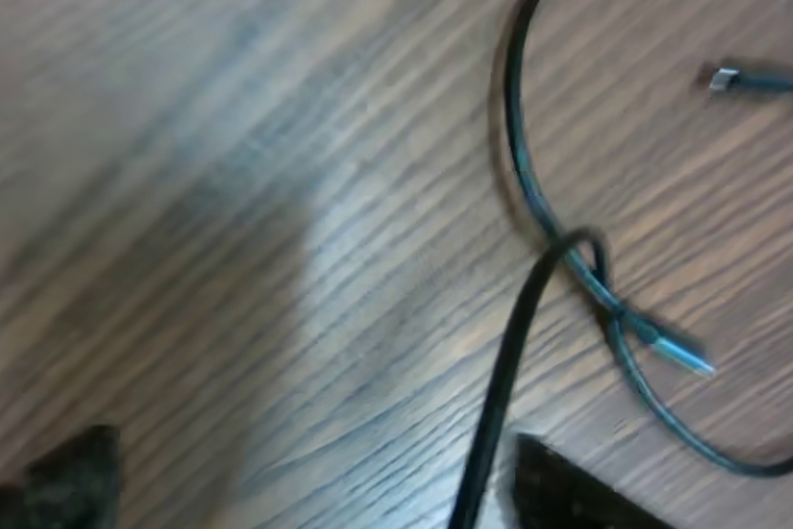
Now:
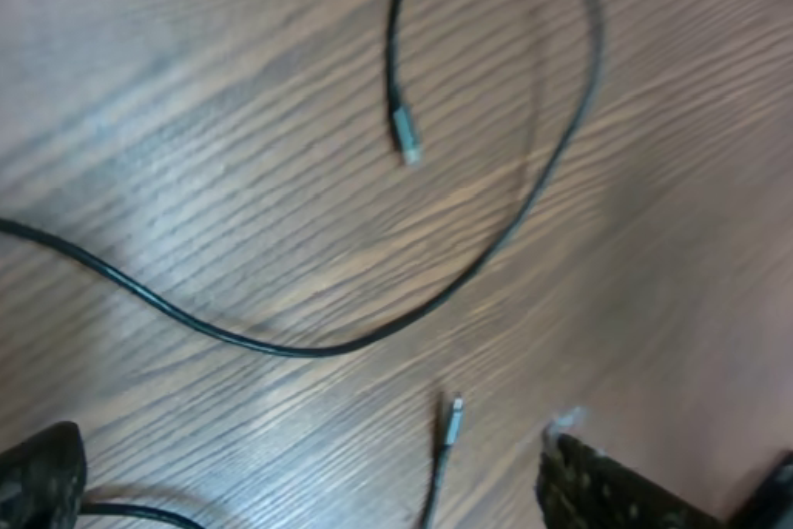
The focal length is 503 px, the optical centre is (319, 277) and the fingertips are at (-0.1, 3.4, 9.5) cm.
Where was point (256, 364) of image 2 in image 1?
[433, 437]
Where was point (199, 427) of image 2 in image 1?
[365, 526]
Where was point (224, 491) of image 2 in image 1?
out of view
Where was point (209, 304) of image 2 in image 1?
[358, 364]
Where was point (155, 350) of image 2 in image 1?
[295, 433]
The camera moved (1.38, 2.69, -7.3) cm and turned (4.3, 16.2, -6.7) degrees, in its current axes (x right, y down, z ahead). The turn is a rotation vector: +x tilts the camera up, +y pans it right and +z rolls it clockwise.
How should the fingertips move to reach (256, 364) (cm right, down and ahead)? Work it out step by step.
Match in image 1: (433, 437)
Lens distortion: small
Corrected for the turn = (433, 437) rotated by (-4.3, -16.2, 6.7) degrees = (268, 481)
Disparity in y = 481 - 364 = 117 px
Pixels from centre = 481 - 277 = 204 px
Depth = (focal length × move down - pixels from centre × move ahead) / disparity = (503 × 2.69 - 204 × (-7.3)) / 117 = (1353.07 - (-1489.2)) / 117 = 2842.27 / 117 = 24.3 cm
Right of the camera = (x - centre x) × depth / focal length = (256 - 319) × 24.3 / 503 = -3.0 cm
Down from the camera = (y - centre y) × depth / focal length = (364 - 277) × 24.3 / 503 = 4.2 cm
From the fingertips = (right, down, depth) - fingertips = (-3.0, 4.2, 24.3) - (-0.1, 3.4, 9.5) = (-2.9, 0.8, 14.8) cm
Between the fingers? no
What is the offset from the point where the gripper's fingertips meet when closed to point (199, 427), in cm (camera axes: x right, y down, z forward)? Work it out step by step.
Match in image 1: (365, 526)
Lens distortion: small
Corrected for the turn = (365, 526) rotated by (-4.3, -16.2, 6.7) degrees = (187, 577)
Disparity in y = 577 - 427 = 150 px
Pixels from centre = 577 - 277 = 300 px
Depth = (focal length × move down - pixels from centre × move ahead) / disparity = (503 × 2.69 - 300 × (-7.3)) / 150 = (1353.07 - (-2190)) / 150 = 3543.07 / 150 = 23.6 cm
Right of the camera = (x - centre x) × depth / focal length = (199 - 319) × 23.6 / 503 = -5.6 cm
Down from the camera = (y - centre y) × depth / focal length = (427 - 277) × 23.6 / 503 = 7.0 cm
From the fingertips = (right, down, depth) - fingertips = (-5.6, 7.0, 23.6) - (-0.1, 3.4, 9.5) = (-5.5, 3.6, 14.1) cm
Between the fingers? no
